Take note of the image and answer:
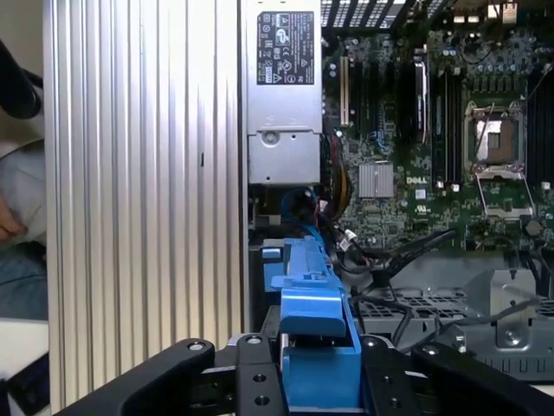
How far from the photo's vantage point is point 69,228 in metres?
0.47

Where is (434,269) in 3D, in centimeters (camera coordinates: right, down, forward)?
(21.1, 7.8, 45.7)

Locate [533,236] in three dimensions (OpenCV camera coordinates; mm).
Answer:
(331, 32, 437)

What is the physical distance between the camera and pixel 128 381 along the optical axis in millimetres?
88

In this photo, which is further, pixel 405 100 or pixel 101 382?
pixel 101 382

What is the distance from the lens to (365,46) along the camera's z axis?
432 millimetres

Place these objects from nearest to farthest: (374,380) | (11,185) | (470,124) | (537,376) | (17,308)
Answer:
(374,380) < (537,376) < (470,124) < (11,185) < (17,308)

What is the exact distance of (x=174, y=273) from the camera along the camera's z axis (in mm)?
468

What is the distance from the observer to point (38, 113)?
0.62 meters

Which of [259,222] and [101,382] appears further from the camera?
[101,382]

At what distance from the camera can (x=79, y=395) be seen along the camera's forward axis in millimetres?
472

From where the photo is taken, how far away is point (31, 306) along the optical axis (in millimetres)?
713

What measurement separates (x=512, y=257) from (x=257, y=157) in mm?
379

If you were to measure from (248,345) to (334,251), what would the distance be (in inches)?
9.74

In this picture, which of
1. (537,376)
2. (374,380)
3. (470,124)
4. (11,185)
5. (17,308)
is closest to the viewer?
(374,380)

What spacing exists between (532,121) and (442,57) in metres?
0.14

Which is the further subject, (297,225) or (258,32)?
(297,225)

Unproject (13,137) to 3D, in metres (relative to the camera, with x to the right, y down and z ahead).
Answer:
(-0.488, -0.137, 0.625)

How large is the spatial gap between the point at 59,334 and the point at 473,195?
592 mm

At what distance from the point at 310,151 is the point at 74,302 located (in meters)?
0.40

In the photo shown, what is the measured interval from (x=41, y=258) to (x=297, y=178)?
0.68 meters

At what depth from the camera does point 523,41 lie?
43.3 centimetres

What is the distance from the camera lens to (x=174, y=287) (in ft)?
1.54
